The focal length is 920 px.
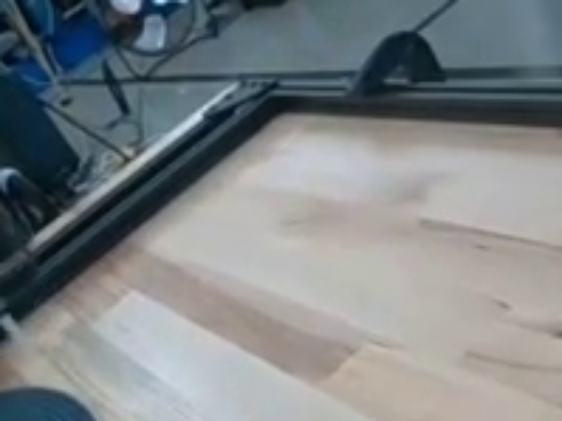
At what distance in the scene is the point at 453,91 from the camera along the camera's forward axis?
2.179ft

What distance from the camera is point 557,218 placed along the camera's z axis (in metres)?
0.480

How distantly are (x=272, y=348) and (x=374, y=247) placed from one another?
0.301 ft

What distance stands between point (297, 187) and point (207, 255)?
84 mm

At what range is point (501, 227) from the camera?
0.500 m

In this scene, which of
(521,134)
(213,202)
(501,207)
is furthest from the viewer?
(213,202)

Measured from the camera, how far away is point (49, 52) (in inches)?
172.92

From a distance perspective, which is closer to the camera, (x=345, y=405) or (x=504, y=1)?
(x=345, y=405)

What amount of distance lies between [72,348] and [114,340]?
43 millimetres

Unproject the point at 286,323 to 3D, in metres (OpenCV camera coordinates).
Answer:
(0.004, 0.066, 0.532)

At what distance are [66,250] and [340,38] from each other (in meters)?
2.959

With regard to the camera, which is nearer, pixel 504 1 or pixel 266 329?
pixel 266 329

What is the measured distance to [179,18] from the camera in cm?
460.7

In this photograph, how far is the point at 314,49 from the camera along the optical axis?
3.703 metres

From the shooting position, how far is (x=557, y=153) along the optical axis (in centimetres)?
53.8

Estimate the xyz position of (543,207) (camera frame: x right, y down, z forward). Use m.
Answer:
(0.142, -0.001, 0.494)

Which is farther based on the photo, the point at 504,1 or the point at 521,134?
the point at 504,1

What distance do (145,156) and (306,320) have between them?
1.330 feet

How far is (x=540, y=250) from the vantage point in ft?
1.516

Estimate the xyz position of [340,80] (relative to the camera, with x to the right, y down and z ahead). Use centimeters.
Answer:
(5.1, -10.9, 80.2)

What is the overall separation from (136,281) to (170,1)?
13.215 feet

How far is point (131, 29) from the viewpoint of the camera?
4.523 m

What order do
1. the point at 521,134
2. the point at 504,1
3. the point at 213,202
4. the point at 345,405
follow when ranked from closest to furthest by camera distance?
1. the point at 345,405
2. the point at 521,134
3. the point at 213,202
4. the point at 504,1
